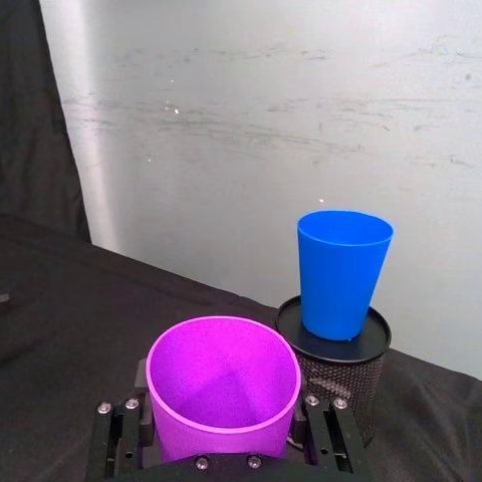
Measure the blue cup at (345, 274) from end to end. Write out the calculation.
True size ≈ 9.5 cm
Edges: (345, 211), (345, 339)
Size in pixels = 339 − 211 = 128 px
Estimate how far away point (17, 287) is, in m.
0.55
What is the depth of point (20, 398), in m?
0.37
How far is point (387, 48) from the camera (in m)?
0.56
